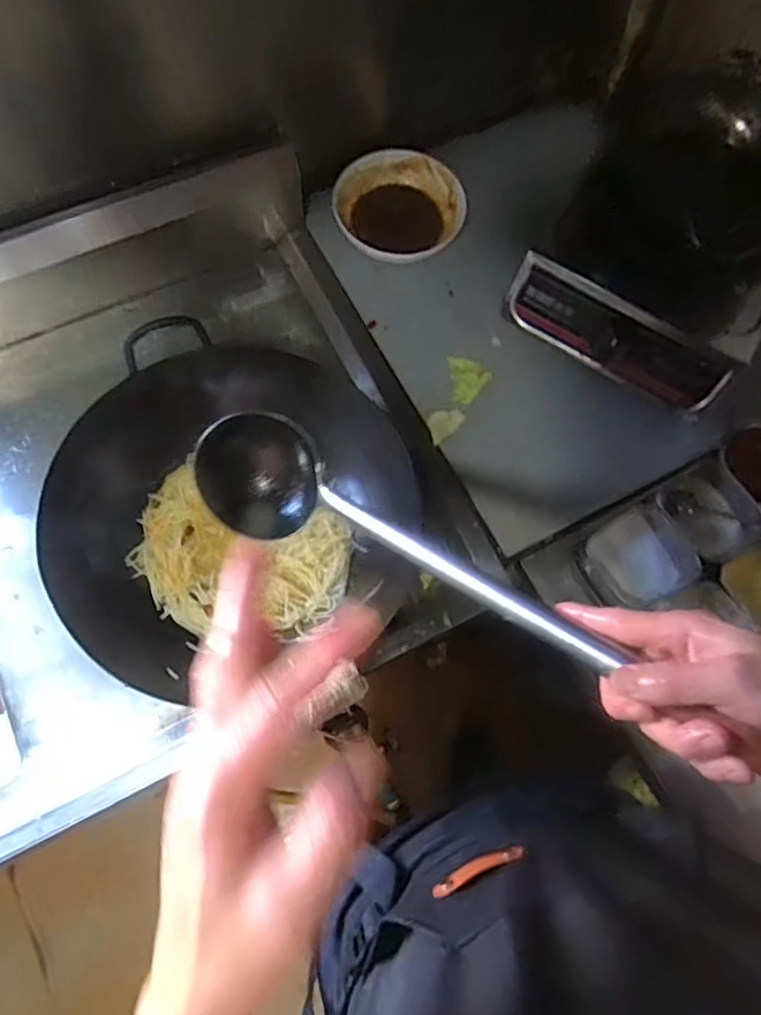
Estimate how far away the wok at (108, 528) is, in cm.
71.5
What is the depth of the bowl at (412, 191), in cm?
92.4
